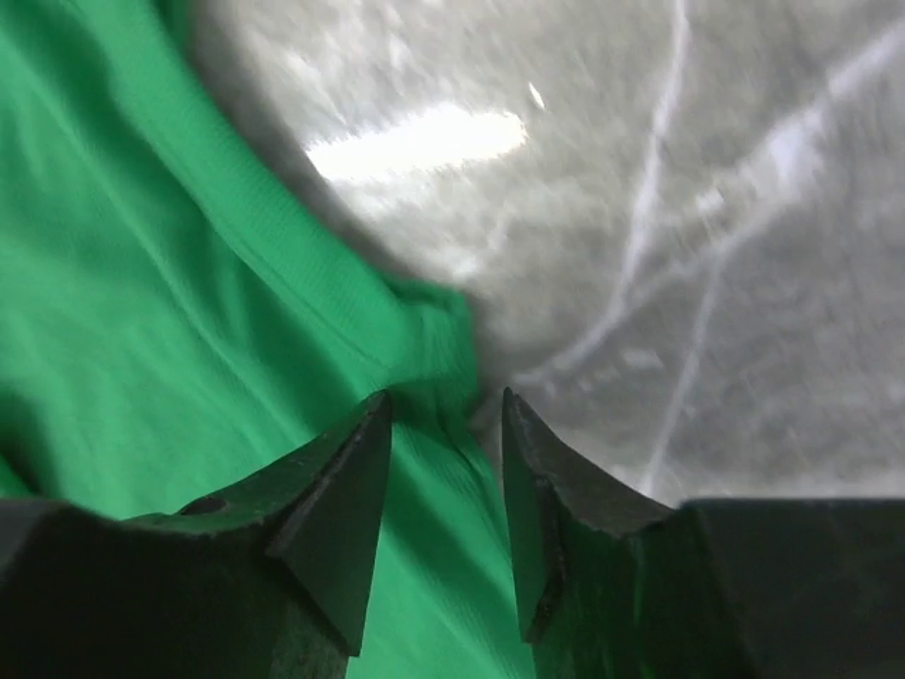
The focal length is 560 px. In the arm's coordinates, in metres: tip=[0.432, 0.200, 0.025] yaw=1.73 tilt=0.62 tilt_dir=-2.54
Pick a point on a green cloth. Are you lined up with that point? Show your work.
Green cloth: pixel (190, 328)
Spot straight below the gripper: (448, 399)
Offset right in the picture ≈ -0.082 m
Offset up in the picture ≈ 0.014 m
Picture right, in the arm's axes = (cos(yaw), sin(yaw)) = (cos(1.73), sin(1.73)) = (-0.159, 0.987)
Picture up, in the arm's axes = (-sin(yaw), cos(yaw)) = (-0.987, -0.159)
Move = offset right · picture right + offset up · picture up = -0.082 · (-0.159, 0.987) + 0.014 · (-0.987, -0.159) = (-0.001, -0.083) m
New position = tip + move = (0.432, 0.200) + (-0.001, -0.083) = (0.431, 0.117) m
Distance to move = √((-0.001)² + (-0.083)²) = 0.083 m
Lined up (within 0.02 m)? 0.083 ≥ 0.02, so no
